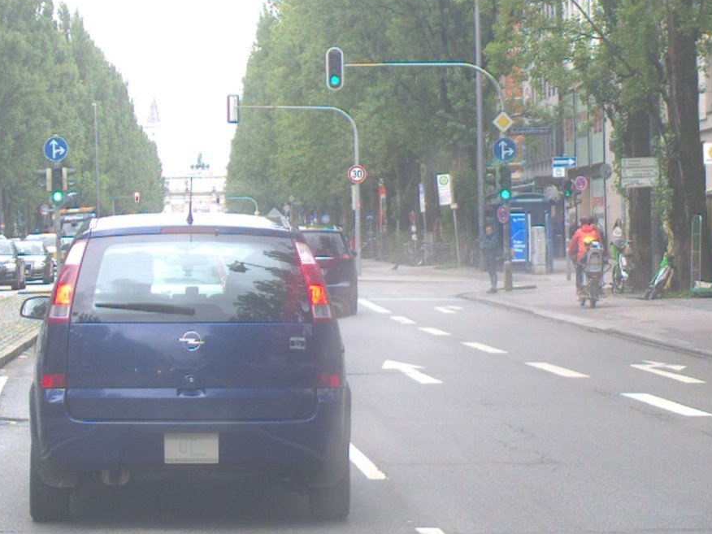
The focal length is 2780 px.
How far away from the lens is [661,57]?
57.4m

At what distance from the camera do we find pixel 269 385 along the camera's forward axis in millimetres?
13678

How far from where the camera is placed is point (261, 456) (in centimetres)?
1361

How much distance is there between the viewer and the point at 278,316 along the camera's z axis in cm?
1408

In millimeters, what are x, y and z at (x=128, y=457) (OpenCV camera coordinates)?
(-1109, 922, 13585)

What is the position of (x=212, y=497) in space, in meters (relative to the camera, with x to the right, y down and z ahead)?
(-0.70, 1.11, 13.55)

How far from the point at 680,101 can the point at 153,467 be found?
44.6 m

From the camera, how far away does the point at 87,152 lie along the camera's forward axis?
68.6 metres

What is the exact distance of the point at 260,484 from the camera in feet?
46.6

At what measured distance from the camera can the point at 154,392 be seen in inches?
536

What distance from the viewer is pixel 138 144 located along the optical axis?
6865 cm

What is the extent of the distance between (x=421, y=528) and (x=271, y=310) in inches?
55.6

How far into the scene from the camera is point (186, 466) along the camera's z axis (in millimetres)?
13568

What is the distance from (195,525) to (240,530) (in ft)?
0.78

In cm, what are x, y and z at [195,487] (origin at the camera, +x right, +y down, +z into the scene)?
(-81, 110, 1398)
